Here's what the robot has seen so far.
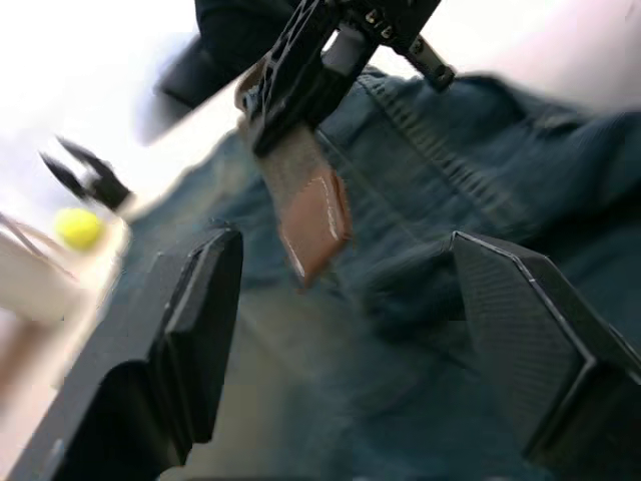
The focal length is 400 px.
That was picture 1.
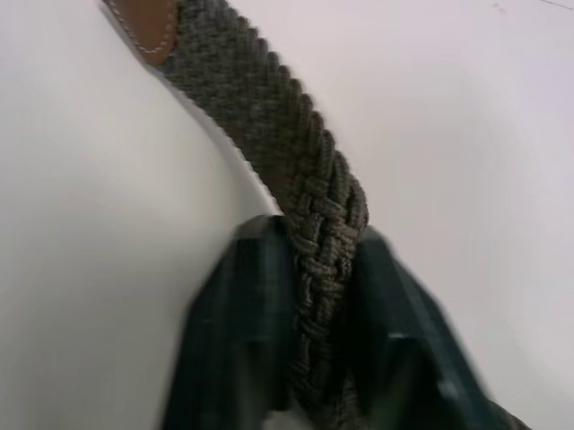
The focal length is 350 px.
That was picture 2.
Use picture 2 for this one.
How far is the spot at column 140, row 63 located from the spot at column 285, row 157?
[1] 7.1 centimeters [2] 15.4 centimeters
[1] 7.1 centimeters
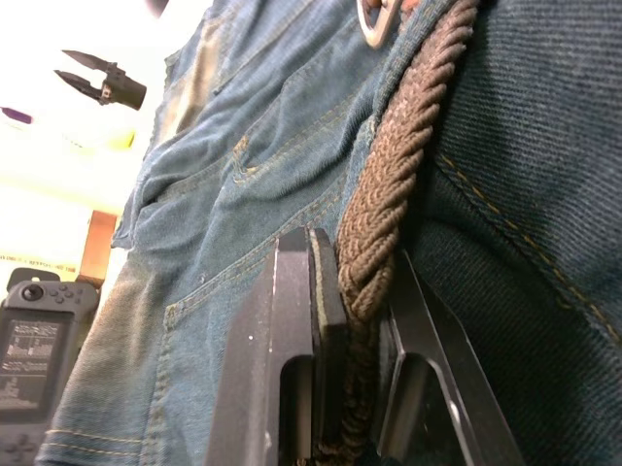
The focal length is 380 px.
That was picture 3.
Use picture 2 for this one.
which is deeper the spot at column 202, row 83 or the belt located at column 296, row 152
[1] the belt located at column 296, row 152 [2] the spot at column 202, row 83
[2] the spot at column 202, row 83
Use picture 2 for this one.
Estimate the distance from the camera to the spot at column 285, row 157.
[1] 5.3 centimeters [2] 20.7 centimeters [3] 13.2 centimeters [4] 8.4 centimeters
[4] 8.4 centimeters
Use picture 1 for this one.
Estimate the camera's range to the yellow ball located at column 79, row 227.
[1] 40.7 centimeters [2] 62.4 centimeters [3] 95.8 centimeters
[2] 62.4 centimeters
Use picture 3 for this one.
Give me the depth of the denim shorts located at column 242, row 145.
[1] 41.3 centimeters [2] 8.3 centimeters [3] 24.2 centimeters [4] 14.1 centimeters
[3] 24.2 centimeters
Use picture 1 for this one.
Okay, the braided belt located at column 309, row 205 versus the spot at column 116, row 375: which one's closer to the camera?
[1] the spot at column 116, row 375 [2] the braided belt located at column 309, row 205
[1] the spot at column 116, row 375
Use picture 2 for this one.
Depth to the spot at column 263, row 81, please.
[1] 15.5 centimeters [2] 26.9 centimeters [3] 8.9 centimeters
[3] 8.9 centimeters
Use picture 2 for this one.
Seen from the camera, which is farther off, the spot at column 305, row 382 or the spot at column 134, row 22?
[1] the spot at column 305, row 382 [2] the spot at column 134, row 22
[2] the spot at column 134, row 22
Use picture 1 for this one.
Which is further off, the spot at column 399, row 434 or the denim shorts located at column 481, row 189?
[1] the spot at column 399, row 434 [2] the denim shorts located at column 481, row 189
[2] the denim shorts located at column 481, row 189
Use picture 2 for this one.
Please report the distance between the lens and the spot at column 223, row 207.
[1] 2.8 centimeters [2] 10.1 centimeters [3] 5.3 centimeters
[2] 10.1 centimeters
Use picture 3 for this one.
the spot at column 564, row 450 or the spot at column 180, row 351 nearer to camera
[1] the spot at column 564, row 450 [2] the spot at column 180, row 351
[1] the spot at column 564, row 450
